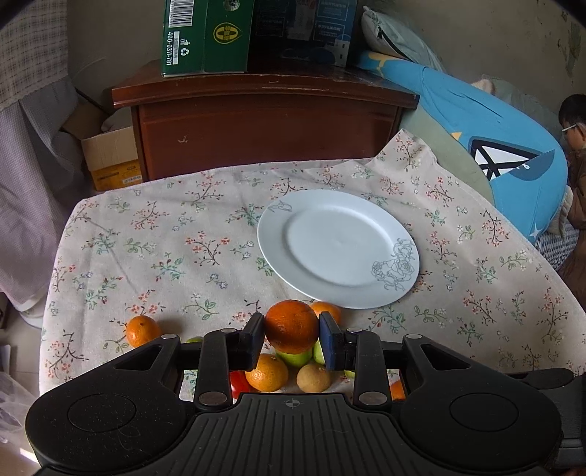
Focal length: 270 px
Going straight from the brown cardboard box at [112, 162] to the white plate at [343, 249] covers 18 in.
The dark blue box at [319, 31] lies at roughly 18 in from the camera.
